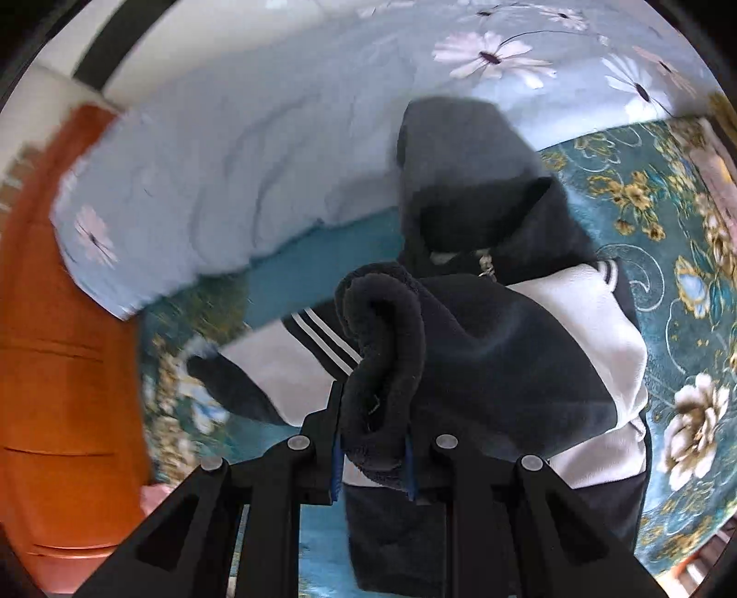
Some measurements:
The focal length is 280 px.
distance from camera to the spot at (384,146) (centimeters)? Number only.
34
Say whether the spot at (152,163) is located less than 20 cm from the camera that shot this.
no
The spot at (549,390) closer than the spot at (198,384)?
yes
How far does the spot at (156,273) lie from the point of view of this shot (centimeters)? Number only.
50
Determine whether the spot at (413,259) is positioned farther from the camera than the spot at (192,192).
no
